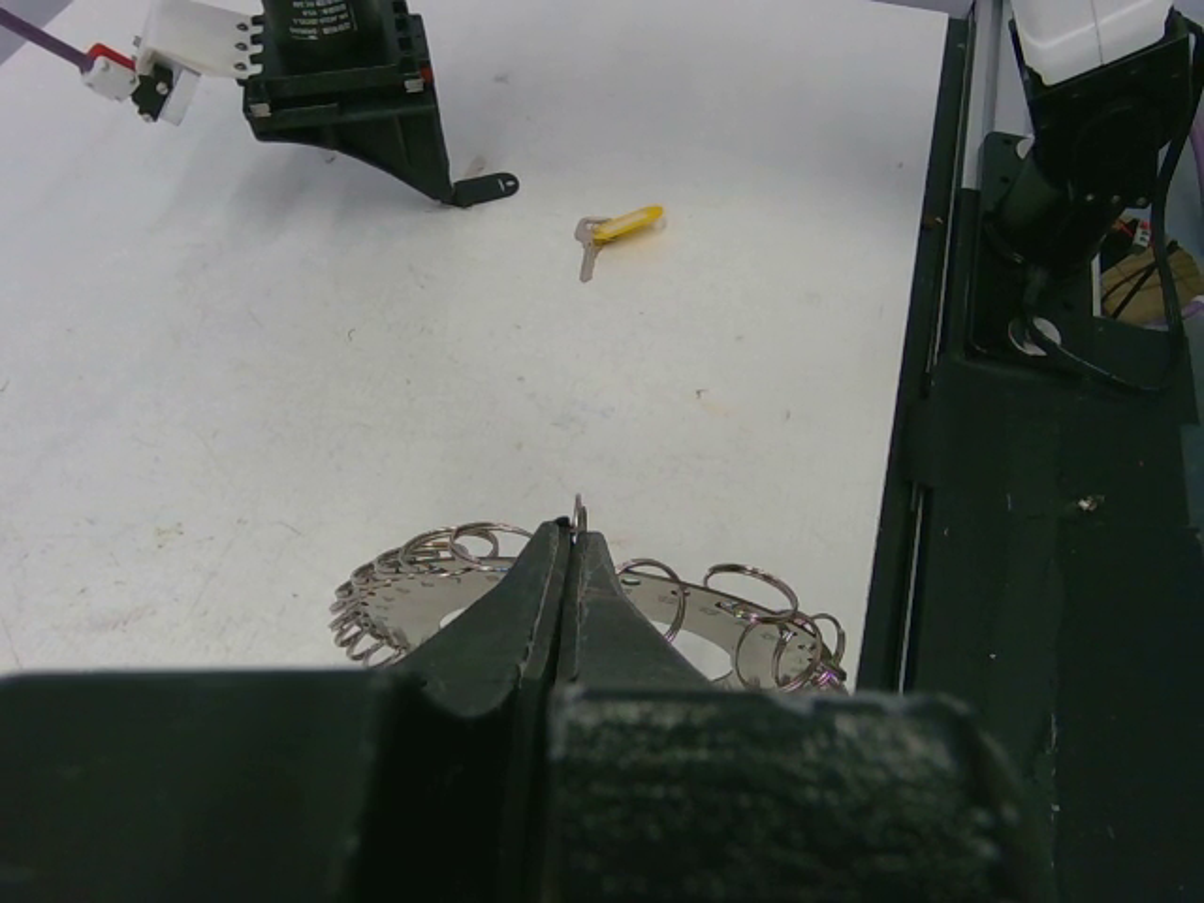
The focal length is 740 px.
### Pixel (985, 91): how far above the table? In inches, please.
About 0.0 inches

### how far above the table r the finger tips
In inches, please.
About 8.2 inches

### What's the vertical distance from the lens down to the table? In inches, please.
About 13.7 inches

